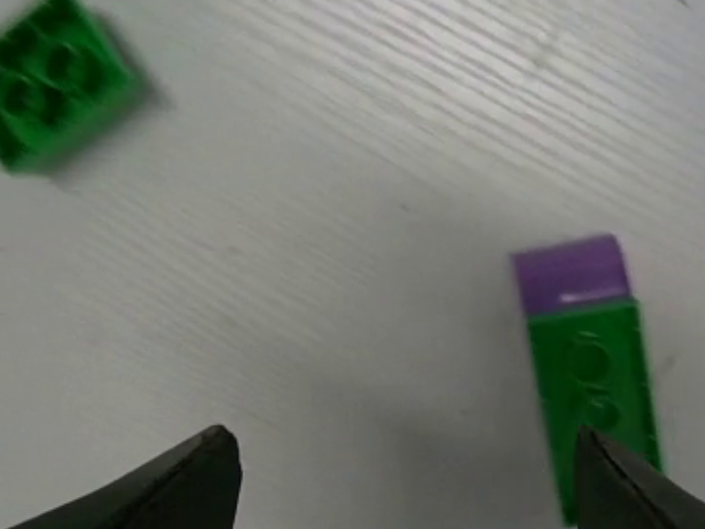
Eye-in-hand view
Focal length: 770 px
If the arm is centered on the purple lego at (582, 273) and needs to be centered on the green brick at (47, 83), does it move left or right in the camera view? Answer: Left
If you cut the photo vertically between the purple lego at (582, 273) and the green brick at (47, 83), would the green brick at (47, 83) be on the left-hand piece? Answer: Yes
